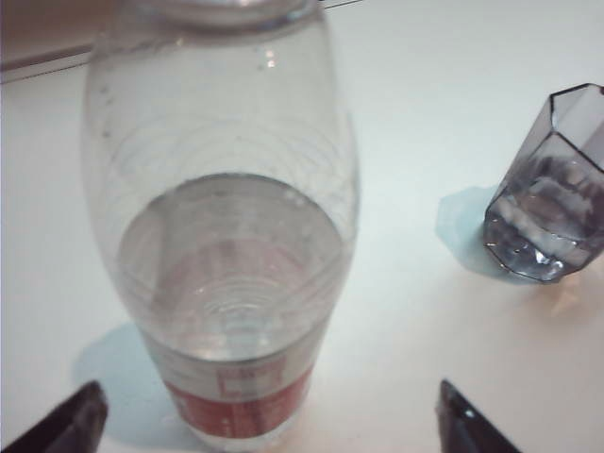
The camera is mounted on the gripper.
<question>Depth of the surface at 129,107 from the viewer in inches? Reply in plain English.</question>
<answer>I'd estimate 13.5 inches.</answer>
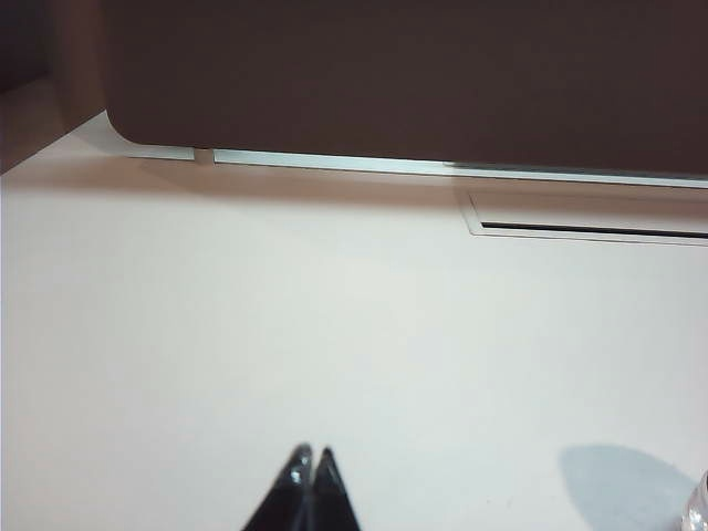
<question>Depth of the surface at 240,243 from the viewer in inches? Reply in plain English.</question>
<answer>I'd estimate 17.9 inches.</answer>
